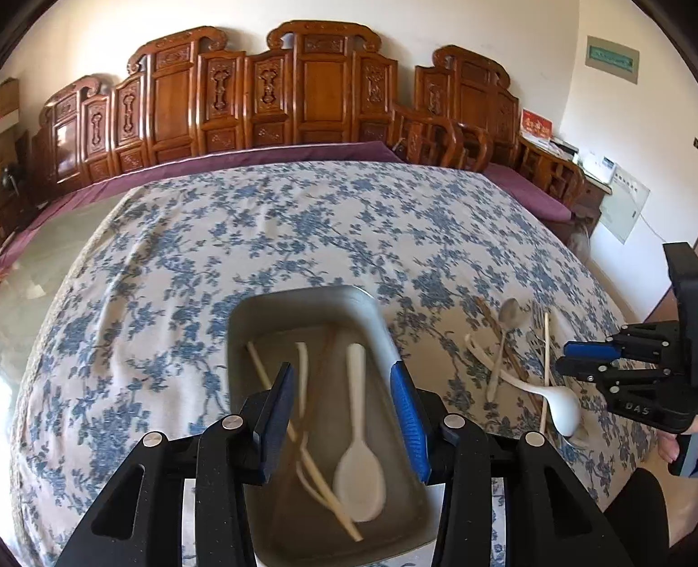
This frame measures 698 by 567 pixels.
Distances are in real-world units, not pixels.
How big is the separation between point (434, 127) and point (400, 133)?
0.306 metres

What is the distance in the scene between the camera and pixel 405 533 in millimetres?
139

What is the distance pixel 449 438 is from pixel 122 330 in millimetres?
336

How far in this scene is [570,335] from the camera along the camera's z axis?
29.6 cm

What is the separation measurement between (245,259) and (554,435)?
41.7 cm

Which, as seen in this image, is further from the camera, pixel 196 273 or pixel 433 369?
pixel 196 273

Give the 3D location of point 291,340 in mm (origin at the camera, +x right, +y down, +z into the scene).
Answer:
(-54, 53, 255)

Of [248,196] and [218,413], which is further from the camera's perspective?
[248,196]

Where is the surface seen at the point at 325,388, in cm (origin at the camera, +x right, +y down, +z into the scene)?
(-2.0, 8.9, 22.5)

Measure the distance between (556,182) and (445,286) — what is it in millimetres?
1336

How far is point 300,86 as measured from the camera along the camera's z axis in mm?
1016

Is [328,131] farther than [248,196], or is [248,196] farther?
[328,131]

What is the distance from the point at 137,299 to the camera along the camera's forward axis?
0.273 m

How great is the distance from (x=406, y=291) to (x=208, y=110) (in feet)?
4.069

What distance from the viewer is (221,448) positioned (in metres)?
0.061

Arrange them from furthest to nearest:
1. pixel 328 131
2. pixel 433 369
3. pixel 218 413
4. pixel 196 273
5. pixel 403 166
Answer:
pixel 328 131 → pixel 403 166 → pixel 196 273 → pixel 433 369 → pixel 218 413

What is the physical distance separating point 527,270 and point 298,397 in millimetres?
402

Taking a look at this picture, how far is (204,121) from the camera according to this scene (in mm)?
983

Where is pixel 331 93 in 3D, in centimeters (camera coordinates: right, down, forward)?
(-7.4, -87.9, 106.4)

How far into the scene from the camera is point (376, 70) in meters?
1.035

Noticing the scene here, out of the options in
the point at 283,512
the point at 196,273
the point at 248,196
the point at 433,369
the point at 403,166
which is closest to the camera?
the point at 283,512

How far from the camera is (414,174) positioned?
25.02 inches

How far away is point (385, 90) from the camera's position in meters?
1.100
